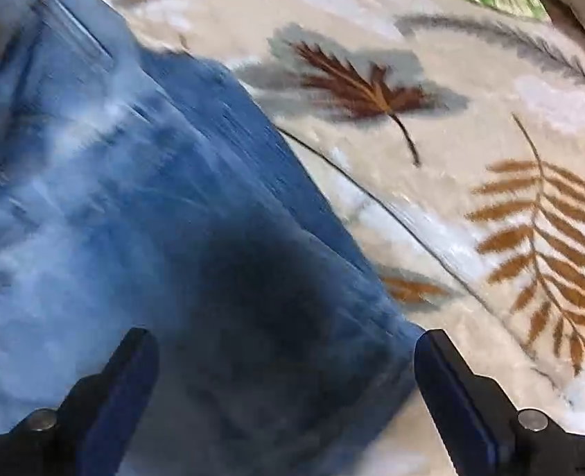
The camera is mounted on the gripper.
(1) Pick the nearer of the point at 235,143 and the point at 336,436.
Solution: The point at 336,436.
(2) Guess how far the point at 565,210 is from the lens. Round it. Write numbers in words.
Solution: Twenty-four centimetres.
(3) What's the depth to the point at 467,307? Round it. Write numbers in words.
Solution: Twenty centimetres.
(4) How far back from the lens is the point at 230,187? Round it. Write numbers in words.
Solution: Nineteen centimetres.
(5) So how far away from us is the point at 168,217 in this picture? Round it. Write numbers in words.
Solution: Eighteen centimetres.
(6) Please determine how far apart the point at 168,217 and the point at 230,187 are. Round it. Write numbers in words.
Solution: Three centimetres.
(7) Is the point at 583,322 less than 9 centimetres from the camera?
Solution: No.
